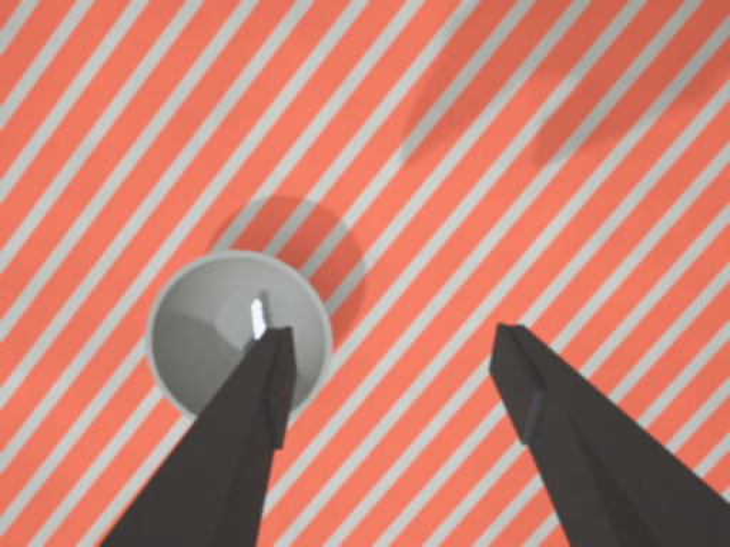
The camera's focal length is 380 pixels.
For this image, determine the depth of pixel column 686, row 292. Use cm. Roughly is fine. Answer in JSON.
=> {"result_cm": 20}
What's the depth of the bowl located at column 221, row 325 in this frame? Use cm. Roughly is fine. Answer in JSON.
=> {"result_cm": 20}
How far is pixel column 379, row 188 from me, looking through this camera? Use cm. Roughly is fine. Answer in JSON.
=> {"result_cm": 20}
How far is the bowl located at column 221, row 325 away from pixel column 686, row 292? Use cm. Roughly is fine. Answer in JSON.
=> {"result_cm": 25}
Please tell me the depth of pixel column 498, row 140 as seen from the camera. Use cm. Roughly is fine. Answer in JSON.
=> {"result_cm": 20}
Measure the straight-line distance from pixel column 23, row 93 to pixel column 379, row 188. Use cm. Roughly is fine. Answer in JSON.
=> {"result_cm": 19}
